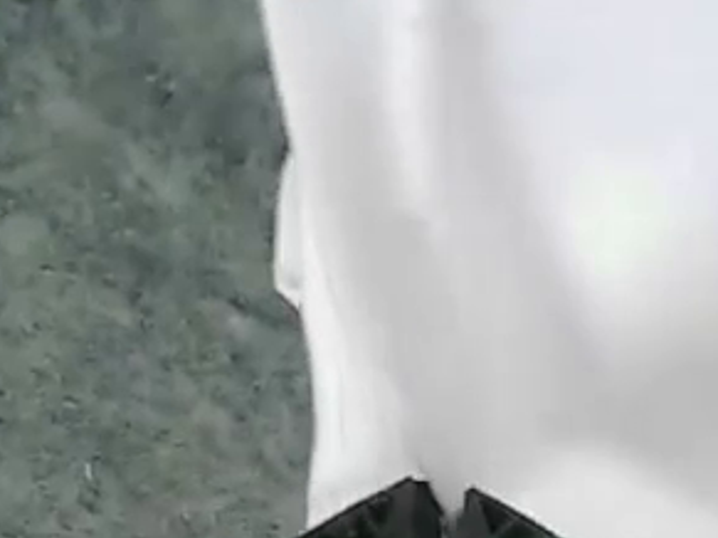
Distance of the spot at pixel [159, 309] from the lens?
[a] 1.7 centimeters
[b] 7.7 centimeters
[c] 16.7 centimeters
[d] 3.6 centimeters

[c] 16.7 centimeters

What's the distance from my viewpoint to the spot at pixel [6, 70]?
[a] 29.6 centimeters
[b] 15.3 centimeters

[b] 15.3 centimeters

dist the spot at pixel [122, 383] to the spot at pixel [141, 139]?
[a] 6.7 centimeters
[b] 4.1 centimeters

[b] 4.1 centimeters

